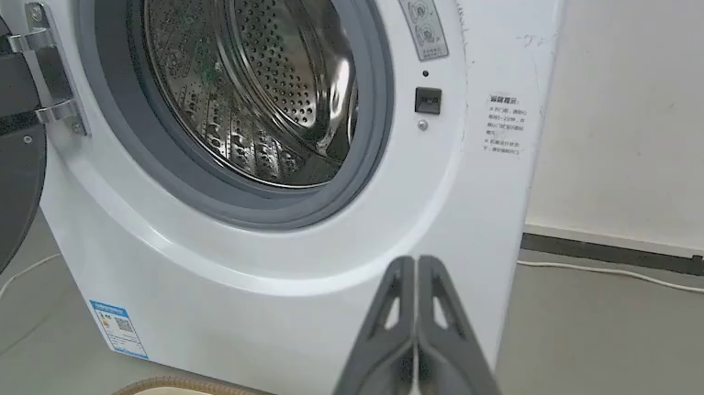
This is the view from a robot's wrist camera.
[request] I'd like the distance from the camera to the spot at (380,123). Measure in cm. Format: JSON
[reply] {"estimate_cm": 41.0}
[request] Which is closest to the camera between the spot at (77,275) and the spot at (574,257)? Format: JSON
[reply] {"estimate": "spot at (77,275)"}
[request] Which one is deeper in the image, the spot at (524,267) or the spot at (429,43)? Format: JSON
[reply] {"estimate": "spot at (524,267)"}
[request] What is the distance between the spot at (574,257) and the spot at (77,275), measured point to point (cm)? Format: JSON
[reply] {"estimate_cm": 90.9}
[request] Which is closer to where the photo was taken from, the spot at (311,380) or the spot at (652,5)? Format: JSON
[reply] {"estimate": "spot at (311,380)"}
